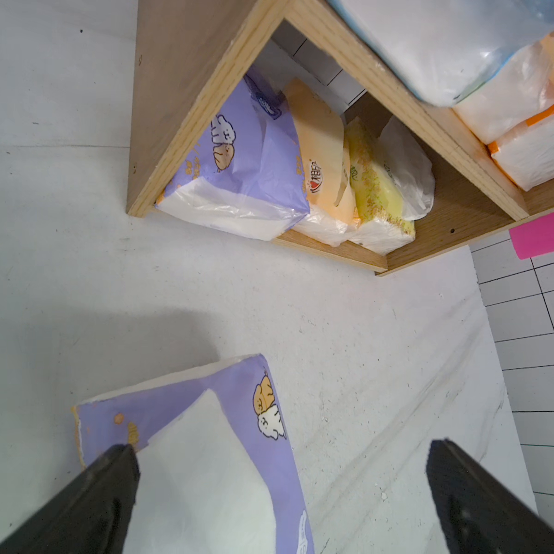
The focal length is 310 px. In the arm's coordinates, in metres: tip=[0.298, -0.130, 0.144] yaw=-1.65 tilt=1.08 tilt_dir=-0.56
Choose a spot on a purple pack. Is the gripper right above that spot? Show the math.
Purple pack: at (201, 424)
Spot straight below the gripper: (187, 446)
Gap right in the picture: about 0.005 m
Gap up in the picture: about 0.008 m
Picture right, in the arm's axes = (cos(yaw), sin(yaw)) = (cos(-1.65), sin(-1.65)) = (-0.079, -0.997)
Picture up, in the arm's axes = (-sin(yaw), cos(yaw)) = (0.997, -0.079)
Move = gap right * picture right + gap up * picture up = 0.005 * (-0.079, -0.997) + 0.008 * (0.997, -0.079) = (0.008, -0.006) m
Goal = tip + move = (0.298, -0.130) + (0.008, -0.006) = (0.306, -0.136) m
Distance to move = sqrt(0.008^2 + (-0.006)^2) = 0.010 m
Lined up (within 0.02 m)? 0.010 < 0.02, so yes
